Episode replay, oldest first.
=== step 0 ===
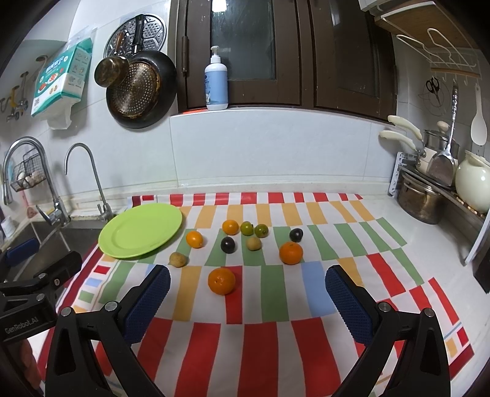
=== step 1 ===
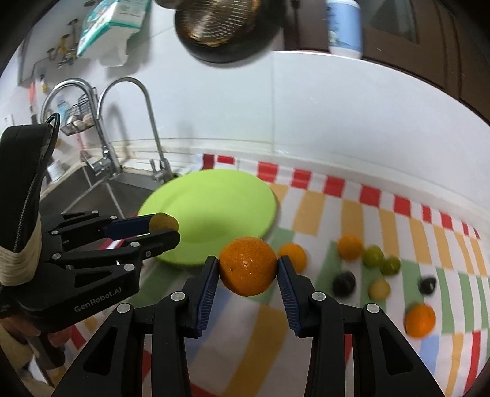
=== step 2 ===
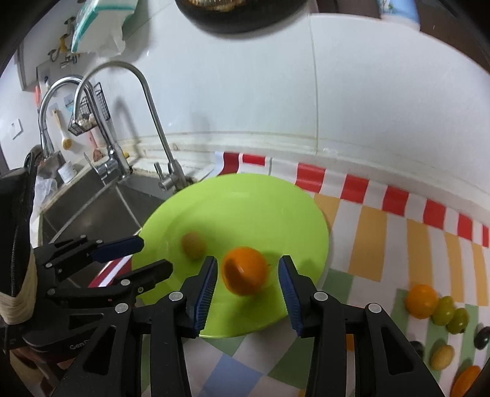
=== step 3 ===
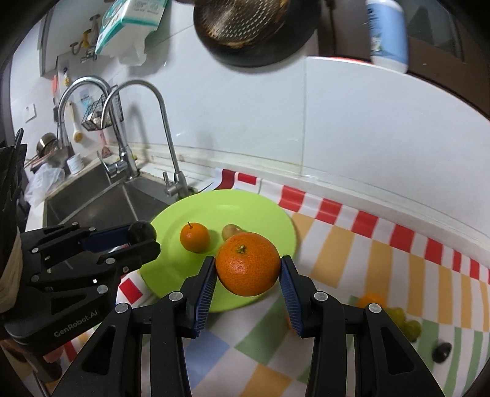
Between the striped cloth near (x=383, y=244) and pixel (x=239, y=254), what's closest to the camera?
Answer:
Pixel (x=239, y=254).
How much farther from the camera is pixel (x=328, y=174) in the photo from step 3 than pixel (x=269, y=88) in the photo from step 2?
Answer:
2.4 inches.
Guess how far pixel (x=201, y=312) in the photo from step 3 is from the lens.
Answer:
3.0 inches.
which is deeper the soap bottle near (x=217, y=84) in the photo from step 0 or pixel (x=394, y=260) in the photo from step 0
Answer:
The soap bottle near (x=217, y=84) in the photo from step 0.
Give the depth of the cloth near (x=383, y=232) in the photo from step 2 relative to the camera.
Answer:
7.2 inches.
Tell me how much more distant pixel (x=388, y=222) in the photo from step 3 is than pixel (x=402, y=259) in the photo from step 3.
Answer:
1.5 inches.
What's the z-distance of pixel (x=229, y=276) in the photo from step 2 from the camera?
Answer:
5.5 inches.
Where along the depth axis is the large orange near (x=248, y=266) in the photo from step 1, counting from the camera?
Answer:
4.1 inches.
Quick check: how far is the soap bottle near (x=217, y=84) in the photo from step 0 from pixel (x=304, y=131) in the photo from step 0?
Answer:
10.5 inches.
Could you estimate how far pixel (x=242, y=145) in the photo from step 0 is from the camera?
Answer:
19.1 inches.
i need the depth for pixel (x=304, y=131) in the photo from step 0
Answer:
18.5 inches.
